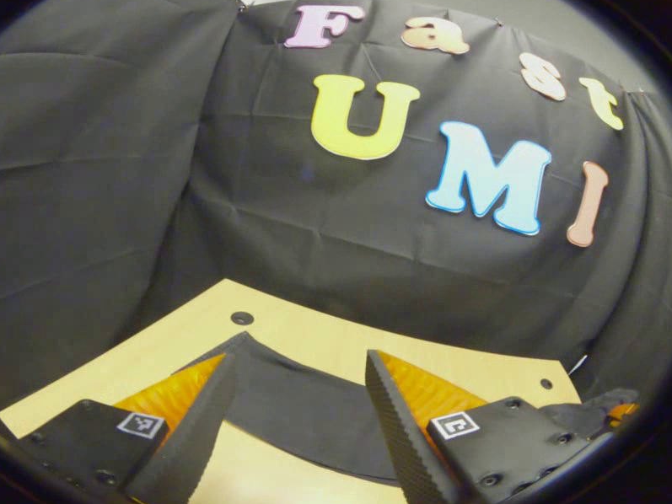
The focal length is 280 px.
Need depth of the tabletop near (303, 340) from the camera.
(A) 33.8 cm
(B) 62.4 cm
(B) 62.4 cm

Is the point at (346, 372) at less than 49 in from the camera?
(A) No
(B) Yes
(B) Yes

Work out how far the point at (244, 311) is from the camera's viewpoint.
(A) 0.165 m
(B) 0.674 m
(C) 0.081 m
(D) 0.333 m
(B) 0.674 m

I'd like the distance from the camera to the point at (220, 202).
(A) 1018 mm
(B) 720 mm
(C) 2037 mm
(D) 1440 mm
(A) 1018 mm

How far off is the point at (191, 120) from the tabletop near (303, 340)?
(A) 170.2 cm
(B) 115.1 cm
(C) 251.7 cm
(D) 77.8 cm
(B) 115.1 cm

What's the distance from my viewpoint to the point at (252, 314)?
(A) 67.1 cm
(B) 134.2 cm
(A) 67.1 cm

